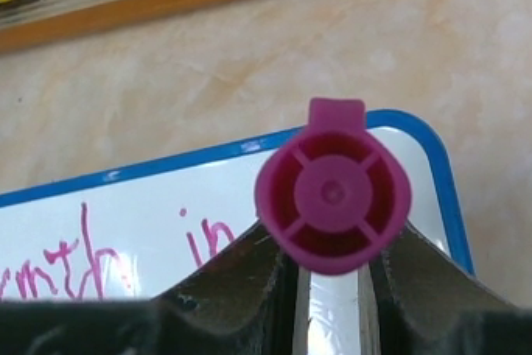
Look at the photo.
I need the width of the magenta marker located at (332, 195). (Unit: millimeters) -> 16 millimeters or so.
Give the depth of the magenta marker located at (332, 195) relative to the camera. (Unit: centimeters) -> I'd say 7.2 centimeters.
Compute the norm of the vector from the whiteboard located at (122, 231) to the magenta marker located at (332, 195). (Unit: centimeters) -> approx 19.5 centimeters
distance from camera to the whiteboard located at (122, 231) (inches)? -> 9.5 inches or so.
